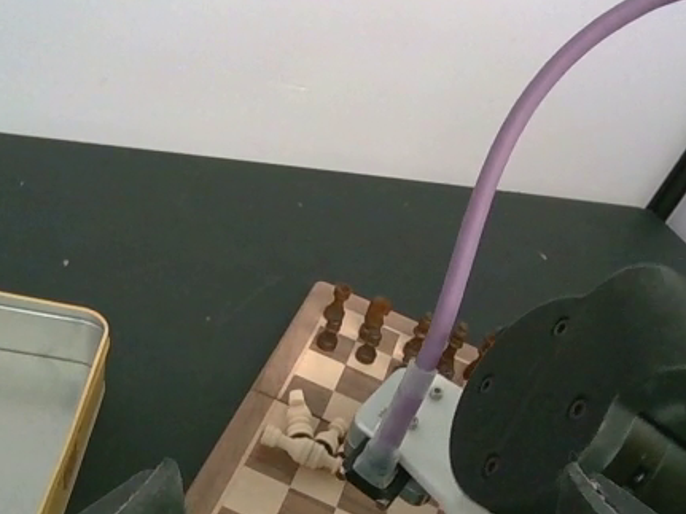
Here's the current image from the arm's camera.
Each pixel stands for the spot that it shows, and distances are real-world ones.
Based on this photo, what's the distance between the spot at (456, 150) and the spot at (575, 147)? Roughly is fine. Estimated: 191 mm.
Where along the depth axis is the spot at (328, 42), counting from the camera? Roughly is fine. I'd estimate 689 mm.
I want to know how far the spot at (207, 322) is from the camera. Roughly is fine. Maybe 496 mm.
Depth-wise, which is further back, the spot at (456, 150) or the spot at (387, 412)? The more distant is the spot at (456, 150).
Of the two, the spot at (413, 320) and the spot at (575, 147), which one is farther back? The spot at (575, 147) is more distant.
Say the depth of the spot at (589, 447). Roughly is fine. Maybe 121 mm.
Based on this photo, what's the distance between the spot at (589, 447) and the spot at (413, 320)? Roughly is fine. About 450 mm, straight-line.
